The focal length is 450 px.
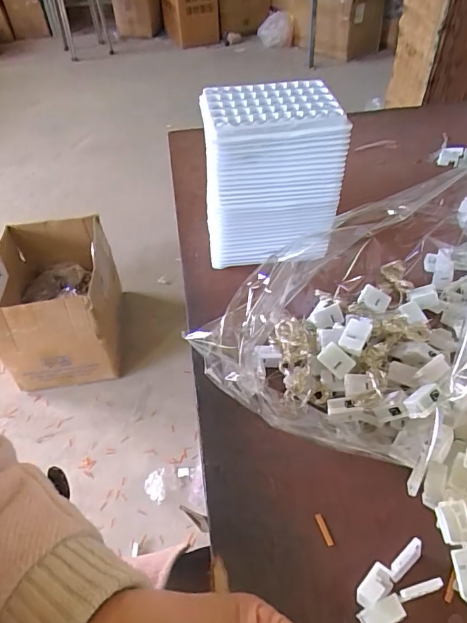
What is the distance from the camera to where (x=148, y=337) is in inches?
57.66

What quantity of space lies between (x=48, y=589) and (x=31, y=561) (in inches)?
0.80

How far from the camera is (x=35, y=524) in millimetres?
266

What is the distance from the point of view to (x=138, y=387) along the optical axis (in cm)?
124.6

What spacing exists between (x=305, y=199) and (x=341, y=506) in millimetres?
282

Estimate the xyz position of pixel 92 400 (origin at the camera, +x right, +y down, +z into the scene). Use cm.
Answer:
(-38.6, 24.2, 122.8)

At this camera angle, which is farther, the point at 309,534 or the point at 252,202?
the point at 252,202

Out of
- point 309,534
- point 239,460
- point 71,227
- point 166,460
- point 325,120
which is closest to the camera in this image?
point 309,534

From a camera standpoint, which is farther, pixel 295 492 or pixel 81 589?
pixel 295 492

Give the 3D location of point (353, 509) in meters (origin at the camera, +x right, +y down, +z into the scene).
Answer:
(0.088, 0.145, 0.330)

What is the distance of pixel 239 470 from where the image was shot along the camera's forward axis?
349 millimetres

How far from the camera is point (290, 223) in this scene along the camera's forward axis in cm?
47.4

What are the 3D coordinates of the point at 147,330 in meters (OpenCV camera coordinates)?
(-0.282, 0.063, 1.474)

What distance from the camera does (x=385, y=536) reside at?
0.31 metres

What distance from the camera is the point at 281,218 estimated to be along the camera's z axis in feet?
1.53

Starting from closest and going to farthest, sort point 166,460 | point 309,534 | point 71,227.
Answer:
point 309,534 → point 166,460 → point 71,227

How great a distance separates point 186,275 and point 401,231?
231mm

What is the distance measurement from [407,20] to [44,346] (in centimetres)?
134.0

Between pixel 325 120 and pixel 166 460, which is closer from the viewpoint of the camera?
pixel 325 120

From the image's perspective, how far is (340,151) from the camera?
416 millimetres

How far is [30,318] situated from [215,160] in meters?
0.84

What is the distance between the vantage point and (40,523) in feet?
0.88

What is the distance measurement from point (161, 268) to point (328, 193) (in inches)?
49.13
